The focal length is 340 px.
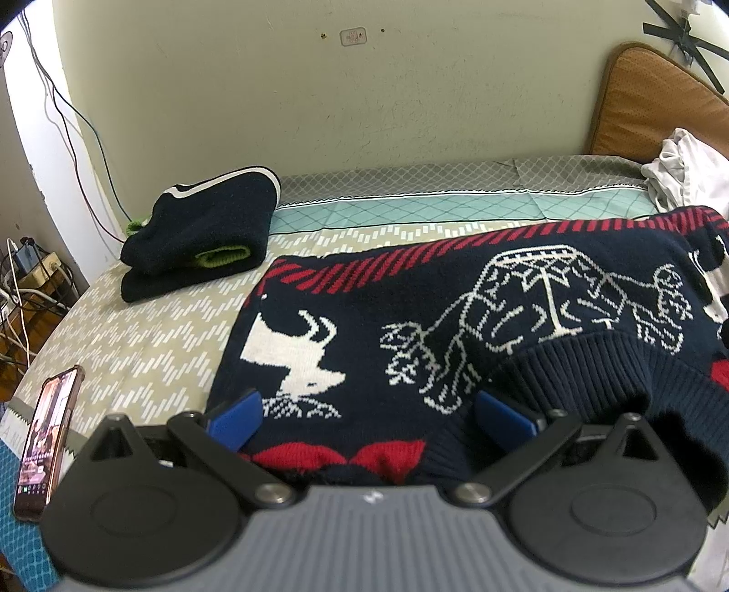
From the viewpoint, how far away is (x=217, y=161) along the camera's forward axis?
457mm

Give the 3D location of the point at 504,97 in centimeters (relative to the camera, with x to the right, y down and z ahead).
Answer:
(16.9, -27.1, 35.4)

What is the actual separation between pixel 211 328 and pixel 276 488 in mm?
217

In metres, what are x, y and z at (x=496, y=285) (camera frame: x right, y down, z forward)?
(0.061, -0.011, 0.160)

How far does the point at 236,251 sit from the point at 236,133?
0.25m

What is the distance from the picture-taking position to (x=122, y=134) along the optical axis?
42.1cm

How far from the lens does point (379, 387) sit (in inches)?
6.41

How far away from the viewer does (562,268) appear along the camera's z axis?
0.16 metres

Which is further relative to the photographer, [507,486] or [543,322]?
[543,322]

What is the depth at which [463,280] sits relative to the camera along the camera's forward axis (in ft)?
0.55

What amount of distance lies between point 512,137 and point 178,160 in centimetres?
51.4

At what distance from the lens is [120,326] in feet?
0.91

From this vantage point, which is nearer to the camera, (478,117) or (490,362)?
(490,362)

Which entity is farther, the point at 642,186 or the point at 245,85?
the point at 245,85

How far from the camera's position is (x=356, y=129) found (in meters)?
0.41

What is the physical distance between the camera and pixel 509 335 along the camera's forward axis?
146 millimetres

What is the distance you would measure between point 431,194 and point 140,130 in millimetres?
496

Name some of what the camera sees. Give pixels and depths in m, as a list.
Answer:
- navy patterned sweater (479, 318): 0.155 m
